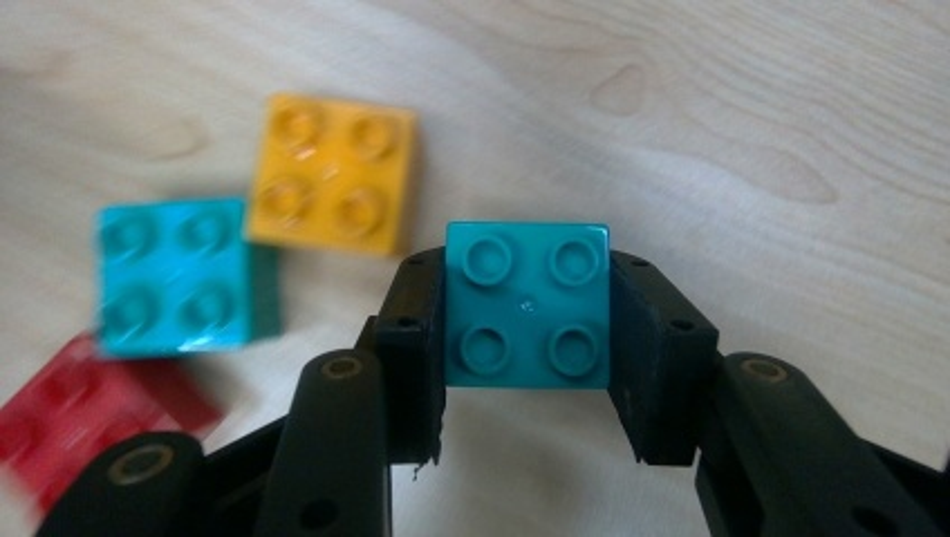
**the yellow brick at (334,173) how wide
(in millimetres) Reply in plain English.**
The yellow brick at (334,173) is roughly 32 millimetres across.

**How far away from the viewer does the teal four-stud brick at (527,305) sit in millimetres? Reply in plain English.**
Relative to the camera, the teal four-stud brick at (527,305) sits at a depth of 90 millimetres.

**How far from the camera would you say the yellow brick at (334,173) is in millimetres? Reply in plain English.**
The yellow brick at (334,173) lies at roughly 102 millimetres from the camera.

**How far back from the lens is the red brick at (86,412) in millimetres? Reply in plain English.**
The distance between the camera and the red brick at (86,412) comes out to 100 millimetres.

